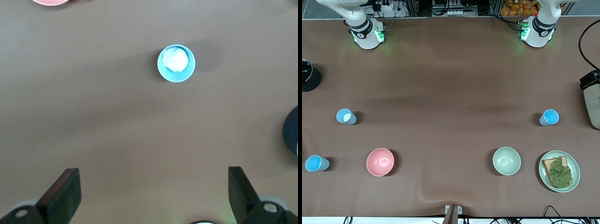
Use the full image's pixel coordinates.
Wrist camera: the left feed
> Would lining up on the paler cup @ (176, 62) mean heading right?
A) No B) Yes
B)
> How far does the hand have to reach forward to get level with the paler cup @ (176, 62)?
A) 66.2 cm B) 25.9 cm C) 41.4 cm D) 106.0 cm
C)
